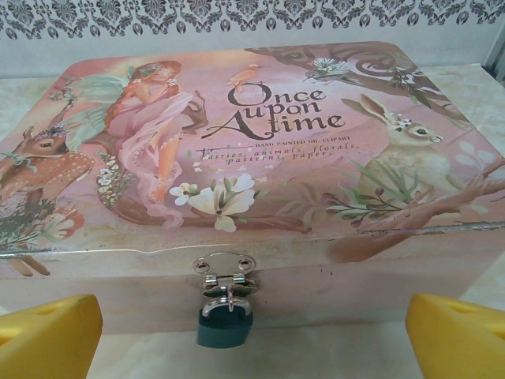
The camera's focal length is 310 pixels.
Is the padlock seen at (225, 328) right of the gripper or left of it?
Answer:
left
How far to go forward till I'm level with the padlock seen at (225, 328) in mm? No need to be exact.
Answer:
28
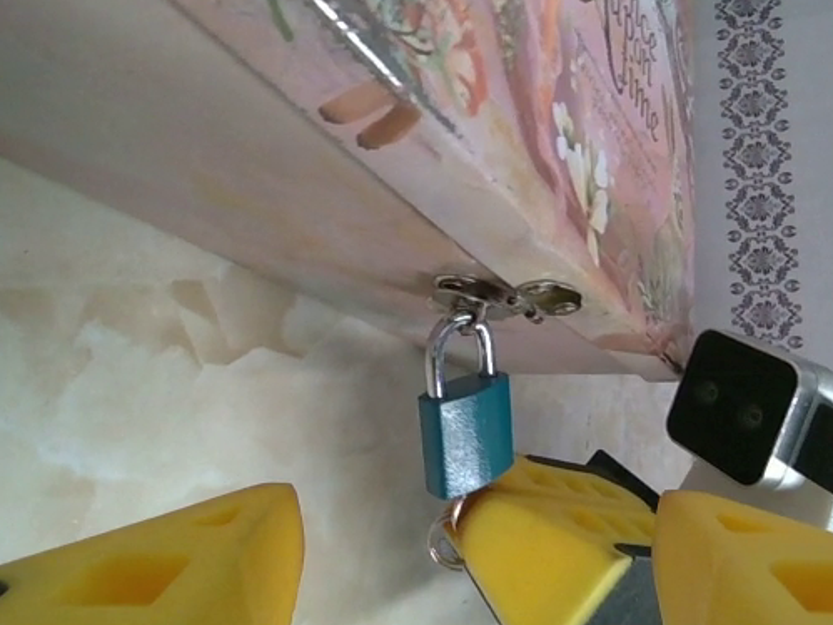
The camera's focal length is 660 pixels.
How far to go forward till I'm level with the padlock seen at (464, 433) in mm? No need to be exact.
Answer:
52
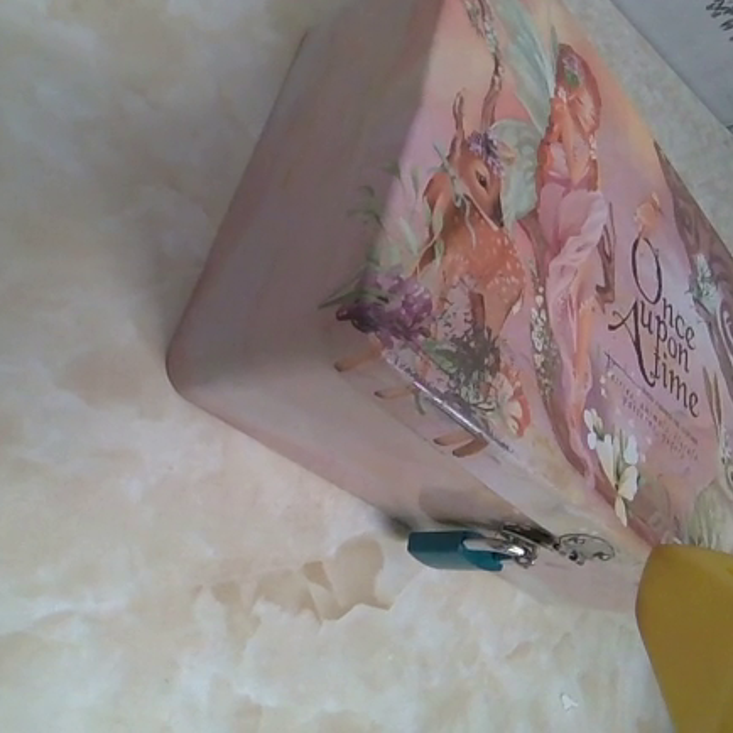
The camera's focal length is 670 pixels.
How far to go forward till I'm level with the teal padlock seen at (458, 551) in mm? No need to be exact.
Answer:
102
